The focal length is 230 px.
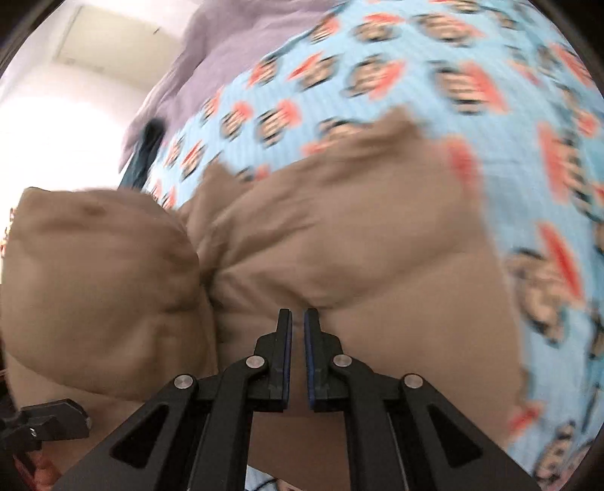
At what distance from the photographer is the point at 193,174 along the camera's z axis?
0.380 metres

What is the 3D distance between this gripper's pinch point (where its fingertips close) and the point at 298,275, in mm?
31

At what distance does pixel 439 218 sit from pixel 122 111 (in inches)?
97.53

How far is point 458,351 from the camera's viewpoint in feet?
0.376

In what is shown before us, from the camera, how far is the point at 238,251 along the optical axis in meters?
0.172

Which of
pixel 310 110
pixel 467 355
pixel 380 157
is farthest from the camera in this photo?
pixel 310 110

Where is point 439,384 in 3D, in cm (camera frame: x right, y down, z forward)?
(9.4, 8.3, 11.5)

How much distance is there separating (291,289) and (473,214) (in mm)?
134

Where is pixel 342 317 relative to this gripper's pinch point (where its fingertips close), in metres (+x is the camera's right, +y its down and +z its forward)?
(0.028, 0.001, 0.012)

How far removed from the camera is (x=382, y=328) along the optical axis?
13.4 cm

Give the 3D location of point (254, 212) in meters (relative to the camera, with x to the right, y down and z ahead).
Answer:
(-0.032, -0.035, 0.175)

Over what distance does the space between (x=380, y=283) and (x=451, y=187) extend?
85mm

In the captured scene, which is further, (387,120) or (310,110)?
(310,110)

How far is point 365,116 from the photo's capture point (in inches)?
7.99

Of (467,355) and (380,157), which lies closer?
(467,355)

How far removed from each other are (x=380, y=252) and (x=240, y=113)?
1.143 ft

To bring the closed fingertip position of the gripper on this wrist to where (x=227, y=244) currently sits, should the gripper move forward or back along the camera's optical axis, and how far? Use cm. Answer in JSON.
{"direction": "forward", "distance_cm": 5.1}

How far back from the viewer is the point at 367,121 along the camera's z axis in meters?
0.201

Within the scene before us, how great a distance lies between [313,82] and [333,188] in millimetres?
214

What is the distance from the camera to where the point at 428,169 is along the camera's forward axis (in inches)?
5.45

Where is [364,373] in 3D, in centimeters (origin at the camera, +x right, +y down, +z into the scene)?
(2.3, 3.8, 6.8)

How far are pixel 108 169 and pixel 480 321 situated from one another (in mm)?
2110

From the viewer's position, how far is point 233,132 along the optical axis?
33.6 cm

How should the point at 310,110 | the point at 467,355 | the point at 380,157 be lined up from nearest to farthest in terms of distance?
the point at 467,355
the point at 380,157
the point at 310,110

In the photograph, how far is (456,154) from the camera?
5.77 inches

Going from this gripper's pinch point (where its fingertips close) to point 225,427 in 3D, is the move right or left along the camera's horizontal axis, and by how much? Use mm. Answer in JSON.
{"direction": "left", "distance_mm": 19}

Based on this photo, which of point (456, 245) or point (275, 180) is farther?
point (275, 180)
